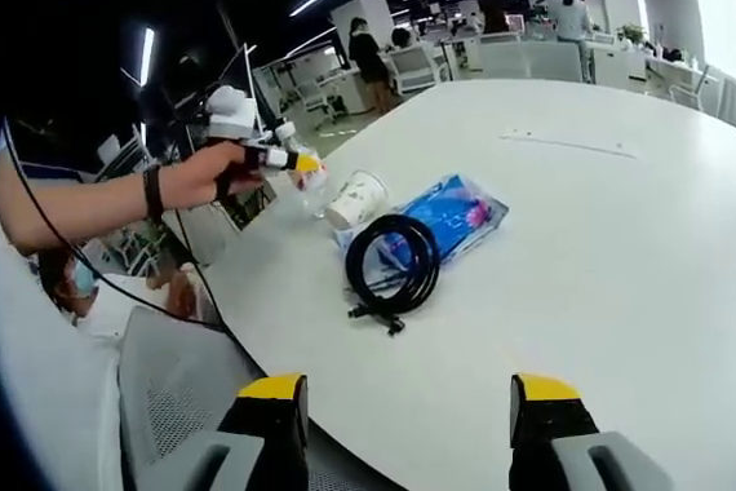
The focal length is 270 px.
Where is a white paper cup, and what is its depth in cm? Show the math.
Pixel: (364, 195)
Opposite edges: (338, 229), (376, 178)
Apparent size = sqrt((376 - 338)^2 + (229 - 178)^2) = 64 px
Actual size ≈ 9.4 cm
Distance from the camera = focal length * actual size / apparent size = 270 * 9.4 / 64 = 39.7 cm
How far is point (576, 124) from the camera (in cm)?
47.7
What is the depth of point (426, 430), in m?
0.19
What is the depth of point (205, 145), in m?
0.28
